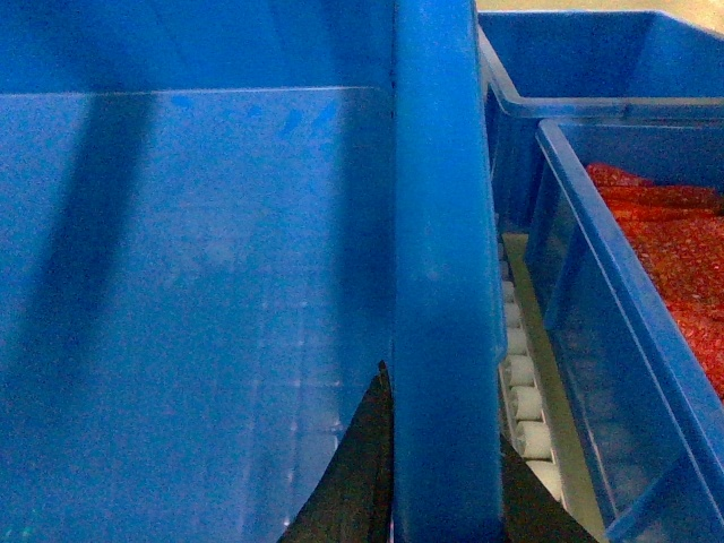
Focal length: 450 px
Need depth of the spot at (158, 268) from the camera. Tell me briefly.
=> Close to 24.9 centimeters.
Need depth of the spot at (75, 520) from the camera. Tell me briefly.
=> Close to 21.0 centimeters.
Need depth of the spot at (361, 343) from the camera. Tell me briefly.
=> Close to 25.9 centimeters.
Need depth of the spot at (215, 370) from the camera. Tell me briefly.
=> Close to 22.6 centimeters.
